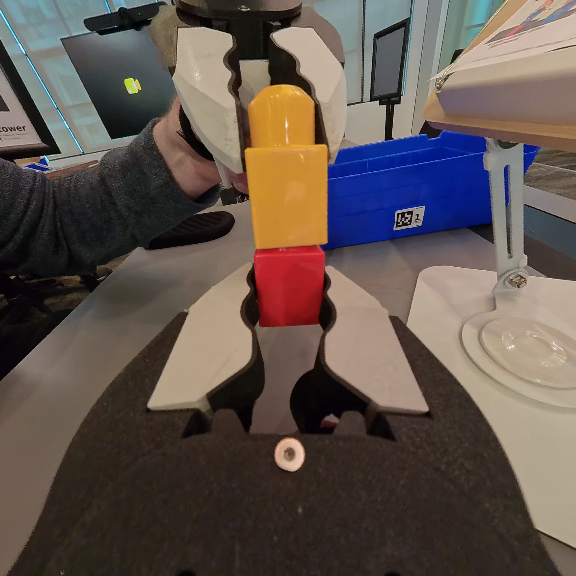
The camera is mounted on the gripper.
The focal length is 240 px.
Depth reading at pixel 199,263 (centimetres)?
39.6 centimeters
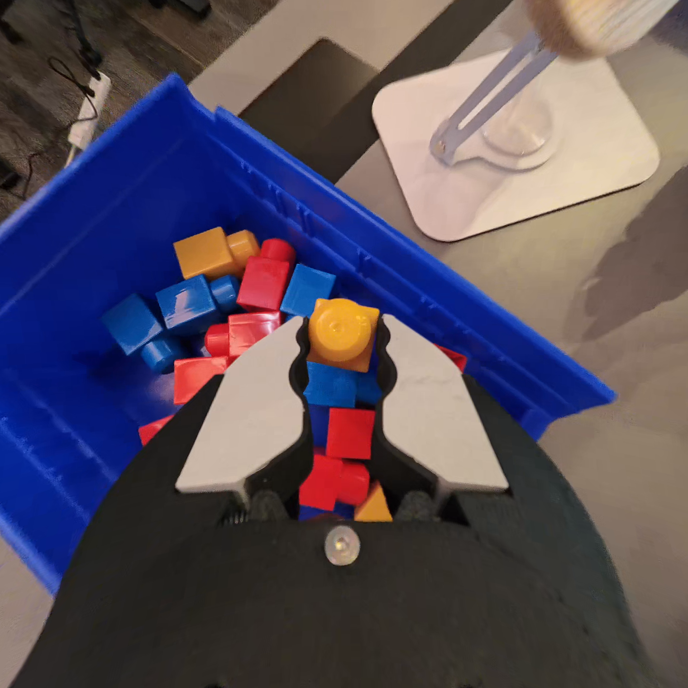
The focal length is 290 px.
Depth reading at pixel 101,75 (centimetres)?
100.8 centimeters
